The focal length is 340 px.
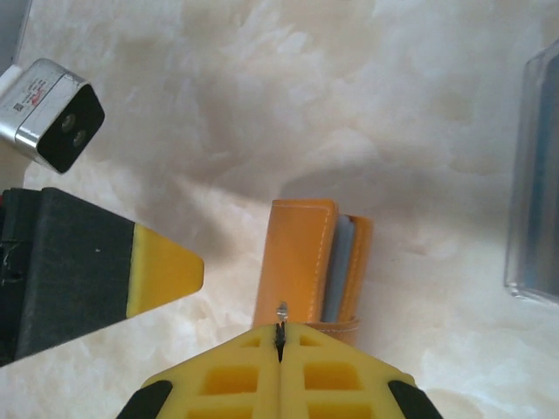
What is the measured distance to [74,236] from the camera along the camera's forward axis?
0.402ft

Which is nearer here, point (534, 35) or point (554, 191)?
point (554, 191)

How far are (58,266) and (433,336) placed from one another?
0.161m

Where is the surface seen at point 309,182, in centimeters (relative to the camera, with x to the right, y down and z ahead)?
(1.7, -1.8, 20.1)

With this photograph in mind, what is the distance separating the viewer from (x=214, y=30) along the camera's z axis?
250 millimetres

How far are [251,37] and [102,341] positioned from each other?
262 millimetres

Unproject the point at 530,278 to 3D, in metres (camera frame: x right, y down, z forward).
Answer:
(0.107, 0.028, 0.145)

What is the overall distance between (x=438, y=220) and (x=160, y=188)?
0.638ft

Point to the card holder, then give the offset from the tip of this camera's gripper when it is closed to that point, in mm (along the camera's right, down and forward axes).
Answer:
(302, 257), offset (10, -15, 60)

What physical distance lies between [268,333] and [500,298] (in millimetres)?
120

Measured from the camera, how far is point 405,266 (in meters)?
0.171

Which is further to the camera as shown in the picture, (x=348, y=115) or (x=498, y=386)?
(x=348, y=115)

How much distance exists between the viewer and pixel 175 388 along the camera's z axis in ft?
0.202

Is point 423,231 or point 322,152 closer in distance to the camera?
point 423,231

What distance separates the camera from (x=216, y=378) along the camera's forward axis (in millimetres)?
70

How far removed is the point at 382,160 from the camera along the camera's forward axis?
181mm

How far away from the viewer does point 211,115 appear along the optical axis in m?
0.243

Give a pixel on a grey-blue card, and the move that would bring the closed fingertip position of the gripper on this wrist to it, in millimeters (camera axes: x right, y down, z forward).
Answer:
[338,262], offset (26, -13, 63)

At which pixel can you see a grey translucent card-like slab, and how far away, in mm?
[533, 183], 144 mm

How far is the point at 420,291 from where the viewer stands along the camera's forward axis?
166mm
